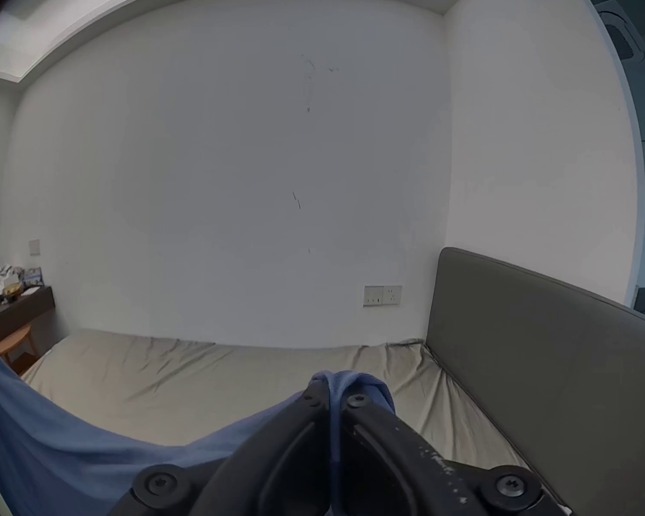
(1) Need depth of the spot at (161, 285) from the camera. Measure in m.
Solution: 0.980 metres
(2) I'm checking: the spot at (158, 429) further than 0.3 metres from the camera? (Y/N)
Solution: Y
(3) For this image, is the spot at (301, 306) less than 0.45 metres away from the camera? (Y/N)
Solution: N
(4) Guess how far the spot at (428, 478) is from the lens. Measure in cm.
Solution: 3.9 centimetres
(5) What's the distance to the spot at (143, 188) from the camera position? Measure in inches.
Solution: 35.4 inches
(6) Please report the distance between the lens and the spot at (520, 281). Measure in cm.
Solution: 53.4 centimetres
